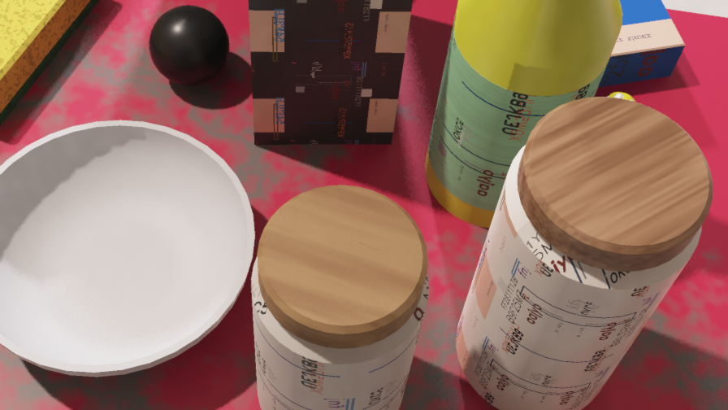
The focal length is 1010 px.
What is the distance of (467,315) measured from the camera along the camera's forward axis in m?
0.415

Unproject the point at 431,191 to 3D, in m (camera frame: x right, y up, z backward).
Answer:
(0.033, 0.007, -0.493)

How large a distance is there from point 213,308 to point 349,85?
0.391ft

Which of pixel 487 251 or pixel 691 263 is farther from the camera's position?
pixel 691 263

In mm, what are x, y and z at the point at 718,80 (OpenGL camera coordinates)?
(190, 67, -544)

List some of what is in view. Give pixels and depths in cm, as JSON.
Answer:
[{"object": "ball", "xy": [188, 45], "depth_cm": 48.8}, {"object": "jar", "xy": [580, 252], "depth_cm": 32.0}, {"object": "bowl", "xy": [118, 247], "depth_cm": 46.1}]

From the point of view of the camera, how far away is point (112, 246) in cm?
46.1

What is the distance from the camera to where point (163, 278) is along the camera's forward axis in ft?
1.489

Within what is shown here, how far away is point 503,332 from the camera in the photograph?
382 mm

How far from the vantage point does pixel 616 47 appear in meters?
0.517

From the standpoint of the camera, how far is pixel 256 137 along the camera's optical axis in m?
0.496

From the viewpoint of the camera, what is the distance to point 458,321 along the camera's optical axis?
456mm

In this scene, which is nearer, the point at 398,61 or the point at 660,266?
the point at 660,266

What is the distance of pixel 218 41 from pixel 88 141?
81 mm

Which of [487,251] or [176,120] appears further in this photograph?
[176,120]

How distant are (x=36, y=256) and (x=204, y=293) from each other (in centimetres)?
7.8

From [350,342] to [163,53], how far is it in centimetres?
22.2

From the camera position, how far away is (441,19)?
0.555m
